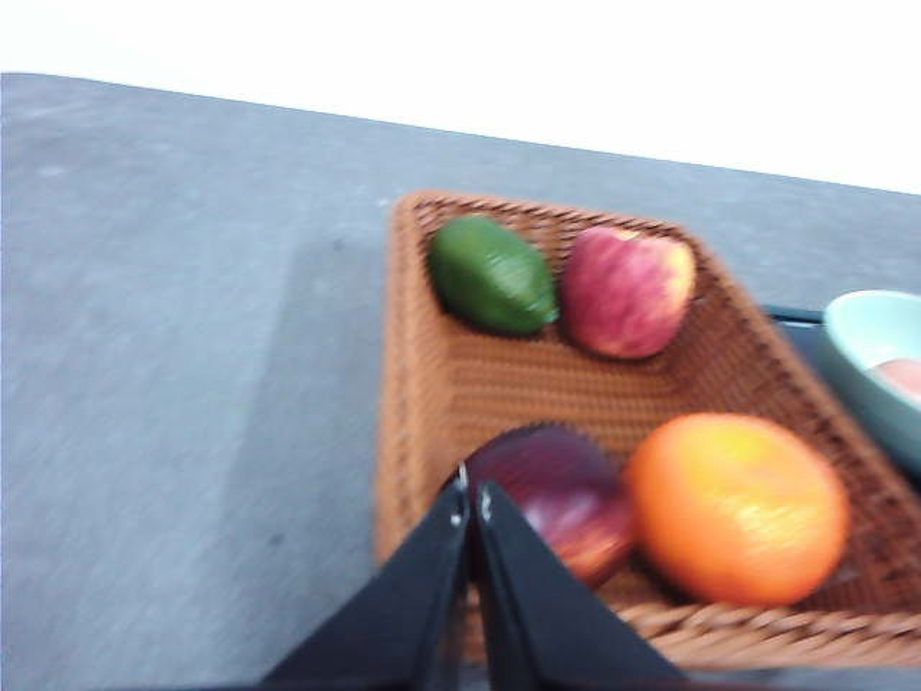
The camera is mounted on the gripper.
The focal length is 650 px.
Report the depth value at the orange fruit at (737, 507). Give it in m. 0.220m
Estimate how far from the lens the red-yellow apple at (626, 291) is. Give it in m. 0.338m
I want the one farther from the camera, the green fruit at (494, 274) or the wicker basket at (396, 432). the green fruit
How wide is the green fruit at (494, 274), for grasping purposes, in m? 0.056m
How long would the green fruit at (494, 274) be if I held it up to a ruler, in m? 0.085m
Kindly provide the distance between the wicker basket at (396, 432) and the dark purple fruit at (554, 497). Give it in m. 0.059m
